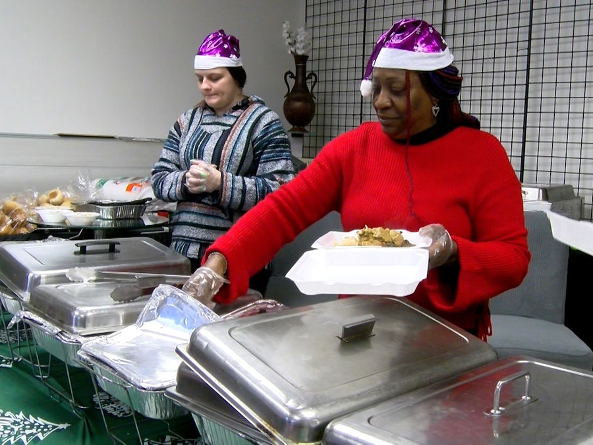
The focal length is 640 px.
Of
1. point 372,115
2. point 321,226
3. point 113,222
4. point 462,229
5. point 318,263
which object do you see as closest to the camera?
point 318,263

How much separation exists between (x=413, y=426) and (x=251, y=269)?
0.62 m

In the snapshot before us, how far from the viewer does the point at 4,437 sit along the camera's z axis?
1027 millimetres

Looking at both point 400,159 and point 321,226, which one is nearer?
point 400,159

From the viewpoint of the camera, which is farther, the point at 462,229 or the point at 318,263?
the point at 462,229

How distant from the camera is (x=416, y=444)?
61 cm

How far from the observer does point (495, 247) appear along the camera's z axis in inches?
42.6

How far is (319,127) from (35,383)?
303cm

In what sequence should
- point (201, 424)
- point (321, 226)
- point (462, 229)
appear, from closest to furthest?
point (201, 424) → point (462, 229) → point (321, 226)

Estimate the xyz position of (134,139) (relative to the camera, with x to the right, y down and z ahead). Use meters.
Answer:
(-0.80, -0.41, 3.21)

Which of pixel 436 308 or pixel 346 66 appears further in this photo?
pixel 346 66

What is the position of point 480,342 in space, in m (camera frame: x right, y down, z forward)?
(0.27, 0.18, 0.93)

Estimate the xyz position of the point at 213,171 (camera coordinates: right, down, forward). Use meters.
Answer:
(-0.23, -0.14, 1.77)

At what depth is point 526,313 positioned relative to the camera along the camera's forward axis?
249 centimetres

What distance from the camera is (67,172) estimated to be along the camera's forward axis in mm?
2967

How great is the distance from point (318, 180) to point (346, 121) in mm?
2659

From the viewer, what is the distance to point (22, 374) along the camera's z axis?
1289 mm

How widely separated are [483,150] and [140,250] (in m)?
0.82

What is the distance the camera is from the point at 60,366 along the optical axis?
1.36 metres

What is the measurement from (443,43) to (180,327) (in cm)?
70

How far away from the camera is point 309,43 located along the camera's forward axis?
144 inches

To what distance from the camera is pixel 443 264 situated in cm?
102

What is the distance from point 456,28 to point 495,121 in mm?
557
